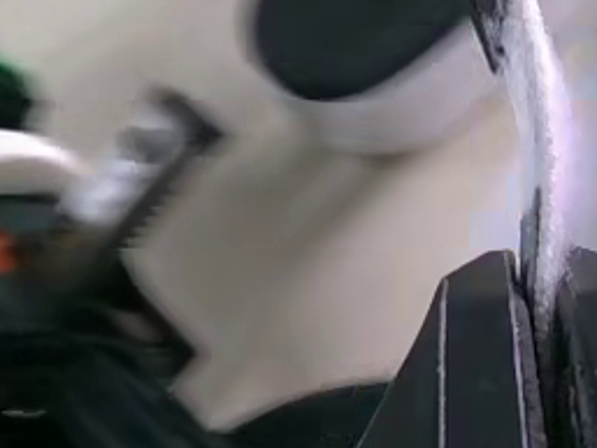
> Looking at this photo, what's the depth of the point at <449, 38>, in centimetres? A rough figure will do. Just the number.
21
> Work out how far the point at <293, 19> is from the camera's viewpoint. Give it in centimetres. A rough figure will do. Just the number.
24
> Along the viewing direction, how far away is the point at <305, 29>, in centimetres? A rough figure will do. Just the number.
24
